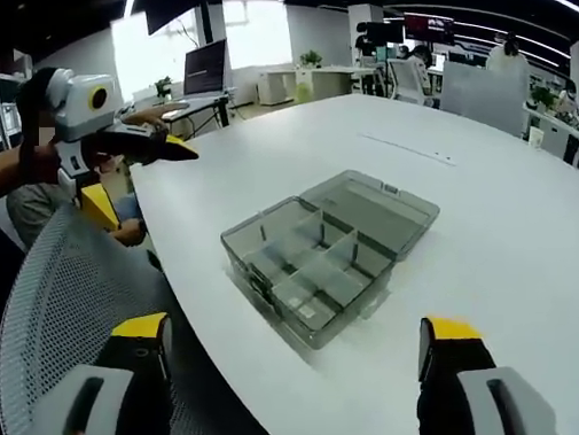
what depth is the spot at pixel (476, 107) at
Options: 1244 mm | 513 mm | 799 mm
799 mm
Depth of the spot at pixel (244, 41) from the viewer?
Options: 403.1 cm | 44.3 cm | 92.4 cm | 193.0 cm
403.1 cm
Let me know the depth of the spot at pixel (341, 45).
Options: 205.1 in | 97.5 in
205.1 in
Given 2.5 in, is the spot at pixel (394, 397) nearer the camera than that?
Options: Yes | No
No
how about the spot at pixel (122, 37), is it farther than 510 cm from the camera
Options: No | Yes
No
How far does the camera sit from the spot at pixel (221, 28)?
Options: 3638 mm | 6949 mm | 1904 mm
3638 mm
